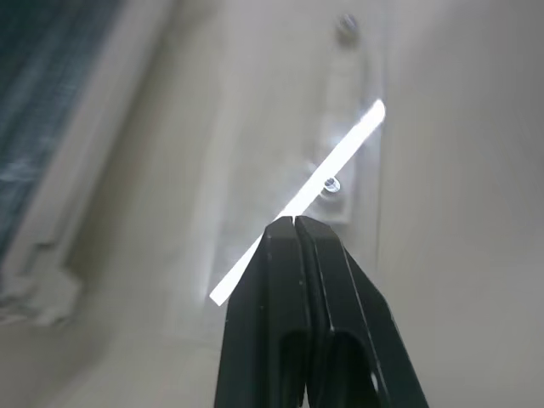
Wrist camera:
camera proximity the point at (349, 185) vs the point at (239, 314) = point at (239, 314)
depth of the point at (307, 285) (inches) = 2.6
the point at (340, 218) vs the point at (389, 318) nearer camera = point at (389, 318)
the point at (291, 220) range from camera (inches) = 3.4
